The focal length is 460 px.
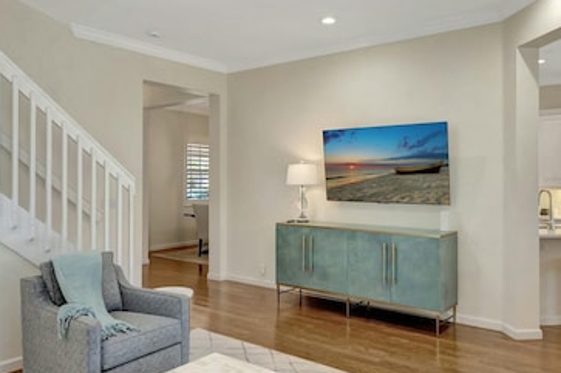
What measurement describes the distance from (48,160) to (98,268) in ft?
3.18

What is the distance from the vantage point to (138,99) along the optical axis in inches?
202

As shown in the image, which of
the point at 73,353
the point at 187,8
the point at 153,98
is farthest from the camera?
the point at 153,98

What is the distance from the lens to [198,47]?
17.3 ft

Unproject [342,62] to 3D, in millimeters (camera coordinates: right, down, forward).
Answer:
(703, -1408, 5090)

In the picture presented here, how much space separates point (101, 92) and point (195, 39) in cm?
115

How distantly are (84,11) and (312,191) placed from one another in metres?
3.02

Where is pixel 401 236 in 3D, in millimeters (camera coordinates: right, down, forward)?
(1114, 448, 4215)

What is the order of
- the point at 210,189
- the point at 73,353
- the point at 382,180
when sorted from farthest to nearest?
the point at 210,189 → the point at 382,180 → the point at 73,353

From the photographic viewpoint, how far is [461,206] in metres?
4.34

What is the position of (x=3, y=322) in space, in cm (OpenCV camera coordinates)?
(-193, 94, 328)

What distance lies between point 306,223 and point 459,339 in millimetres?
1901

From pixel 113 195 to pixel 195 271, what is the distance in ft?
7.64

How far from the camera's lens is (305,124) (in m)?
5.43

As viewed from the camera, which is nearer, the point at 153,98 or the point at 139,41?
the point at 139,41

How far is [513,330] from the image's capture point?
3.97 m

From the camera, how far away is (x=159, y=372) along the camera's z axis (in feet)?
9.48

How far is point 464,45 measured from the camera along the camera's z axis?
4.23m

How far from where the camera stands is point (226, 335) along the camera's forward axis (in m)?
4.10

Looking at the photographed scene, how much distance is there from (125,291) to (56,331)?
0.62 meters

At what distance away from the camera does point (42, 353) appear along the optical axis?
2.81 m

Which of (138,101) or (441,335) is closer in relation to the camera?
(441,335)

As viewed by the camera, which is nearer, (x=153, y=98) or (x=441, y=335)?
(x=441, y=335)
